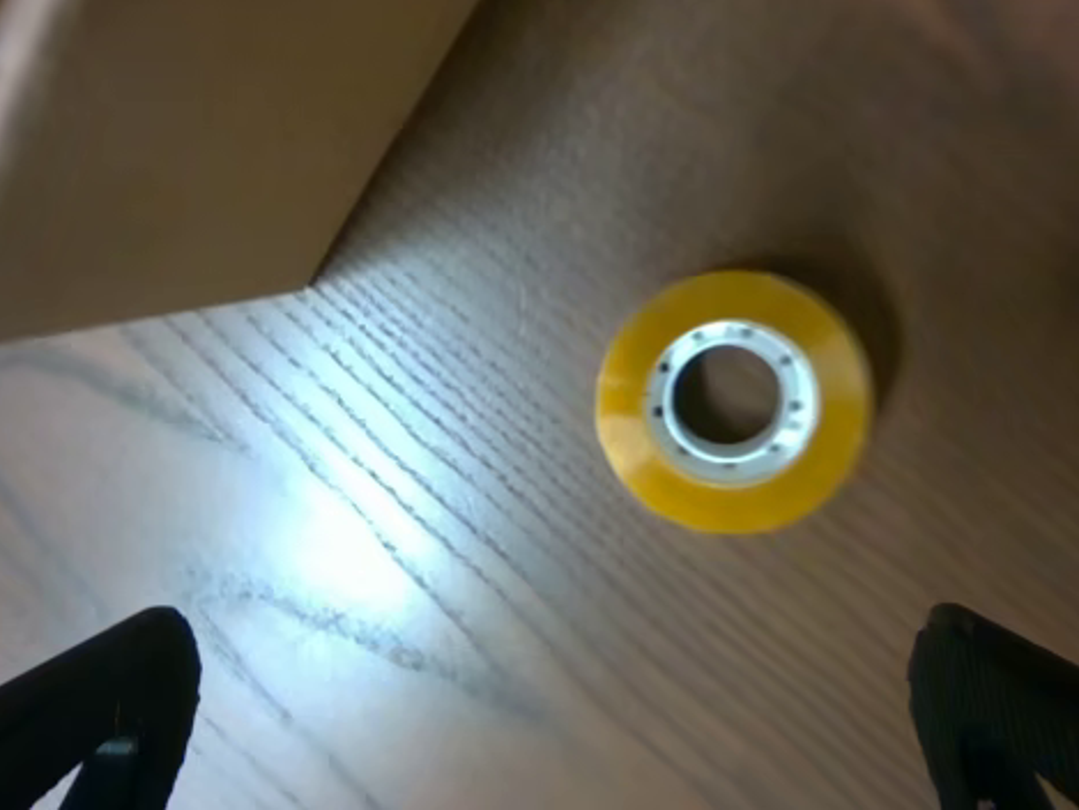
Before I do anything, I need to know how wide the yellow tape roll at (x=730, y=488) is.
About 5.7cm, judging by the image.
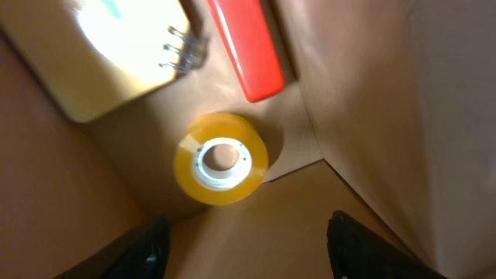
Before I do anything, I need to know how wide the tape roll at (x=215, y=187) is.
About 5.6cm, judging by the image.
